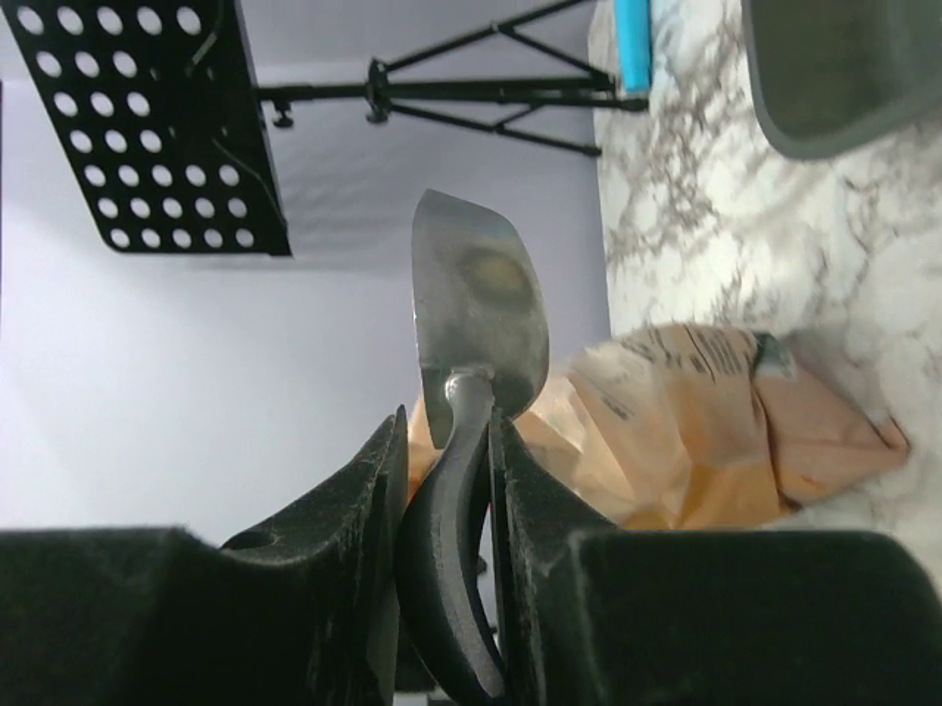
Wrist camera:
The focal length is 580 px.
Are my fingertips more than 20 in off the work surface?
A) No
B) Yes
A
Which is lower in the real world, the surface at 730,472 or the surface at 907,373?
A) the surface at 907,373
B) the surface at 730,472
A
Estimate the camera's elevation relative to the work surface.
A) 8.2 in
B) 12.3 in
A
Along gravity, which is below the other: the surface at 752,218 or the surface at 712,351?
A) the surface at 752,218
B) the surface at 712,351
A
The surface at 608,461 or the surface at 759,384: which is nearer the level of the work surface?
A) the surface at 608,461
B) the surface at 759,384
B
